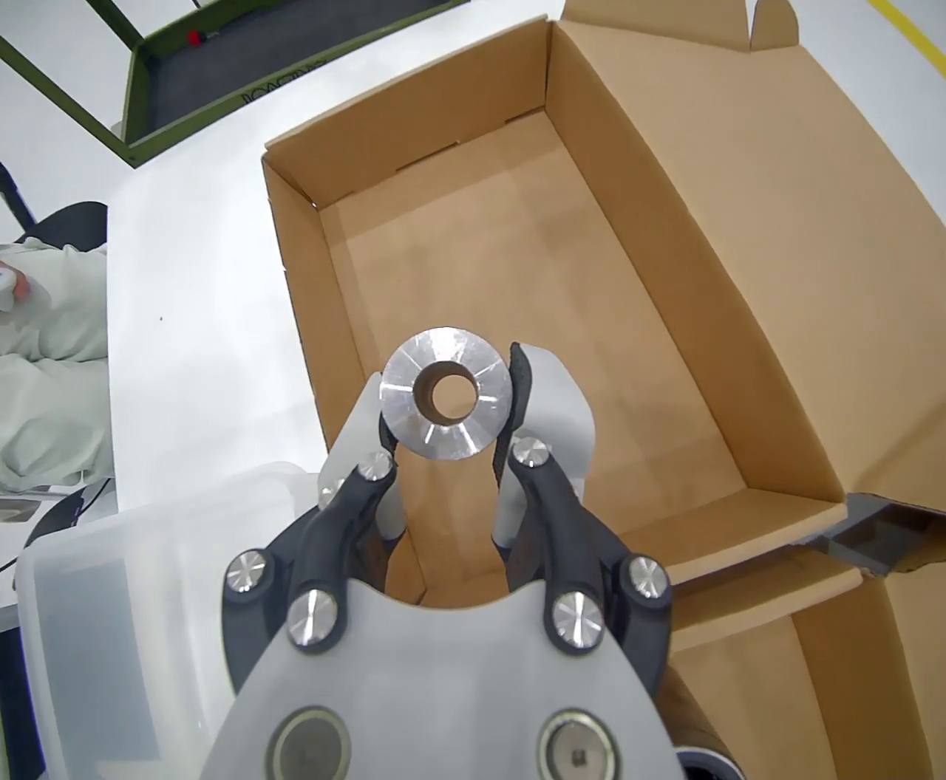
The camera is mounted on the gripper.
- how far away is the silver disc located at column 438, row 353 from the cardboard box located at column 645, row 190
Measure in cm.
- 17 cm
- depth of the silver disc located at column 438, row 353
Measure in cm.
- 10 cm
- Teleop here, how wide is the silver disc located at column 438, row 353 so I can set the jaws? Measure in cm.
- 4 cm
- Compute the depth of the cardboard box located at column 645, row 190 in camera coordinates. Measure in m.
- 0.20 m
